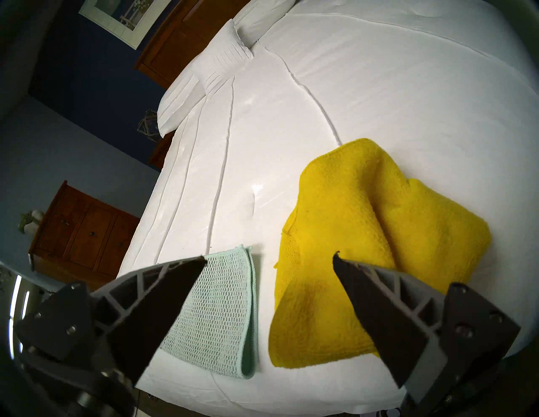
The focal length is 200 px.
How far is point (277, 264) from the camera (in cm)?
20.9
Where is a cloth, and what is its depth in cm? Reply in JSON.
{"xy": [214, 332], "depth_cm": 21.8}
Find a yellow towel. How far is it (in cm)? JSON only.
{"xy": [358, 207], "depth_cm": 12.5}
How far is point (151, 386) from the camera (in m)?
0.29
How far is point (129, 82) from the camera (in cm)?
177.6
